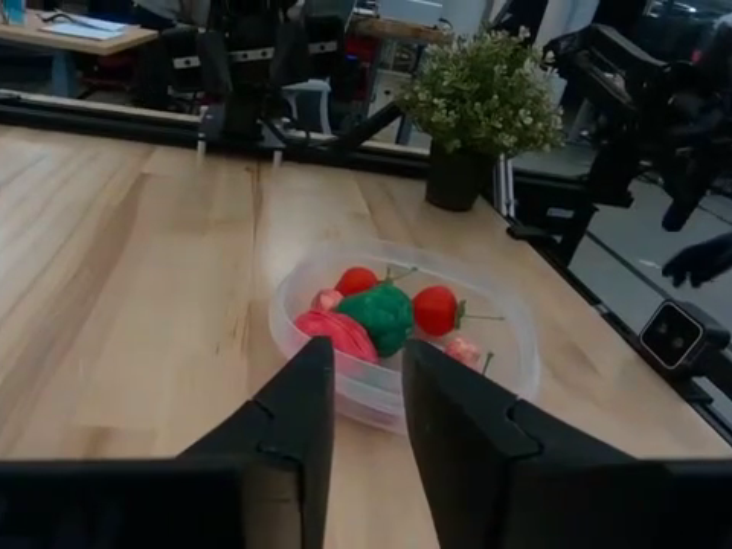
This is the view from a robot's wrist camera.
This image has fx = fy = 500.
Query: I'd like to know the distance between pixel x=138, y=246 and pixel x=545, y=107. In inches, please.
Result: 18.5 in
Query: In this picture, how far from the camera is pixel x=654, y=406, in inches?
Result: 15.6 in
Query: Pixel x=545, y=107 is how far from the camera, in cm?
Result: 58.6 cm
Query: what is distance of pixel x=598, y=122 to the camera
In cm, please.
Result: 80.2 cm
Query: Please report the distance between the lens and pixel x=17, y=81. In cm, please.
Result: 223.0 cm
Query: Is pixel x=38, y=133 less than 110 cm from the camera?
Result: Yes
